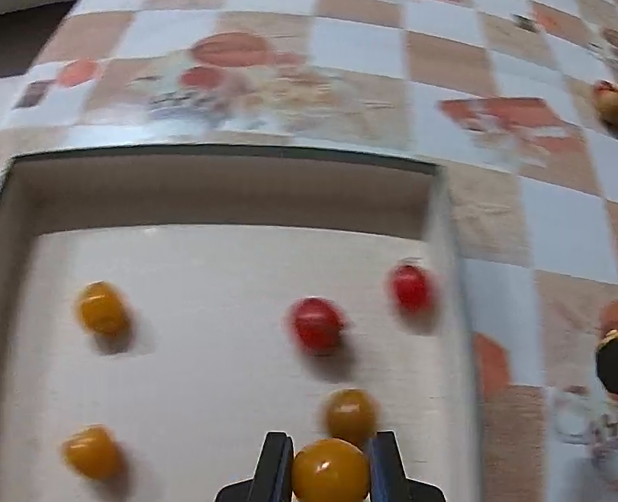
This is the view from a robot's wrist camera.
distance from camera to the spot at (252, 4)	12.7 inches
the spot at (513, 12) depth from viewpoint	14.3 inches
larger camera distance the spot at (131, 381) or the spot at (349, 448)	The spot at (131, 381)
